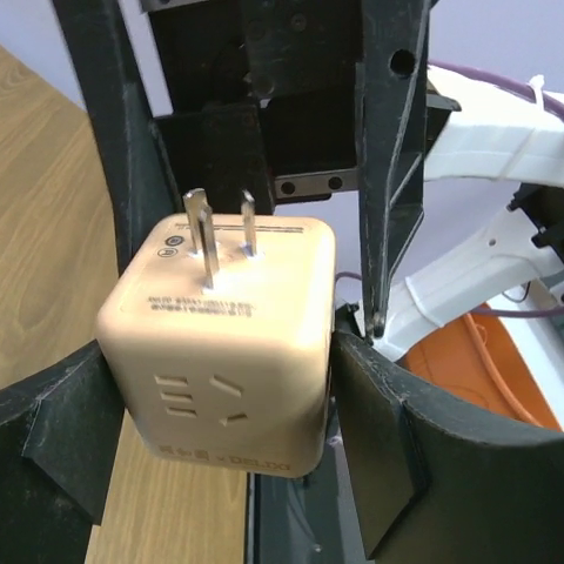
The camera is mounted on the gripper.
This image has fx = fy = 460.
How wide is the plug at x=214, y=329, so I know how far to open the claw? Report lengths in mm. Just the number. 55
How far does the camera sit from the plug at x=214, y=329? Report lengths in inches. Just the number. 4.0
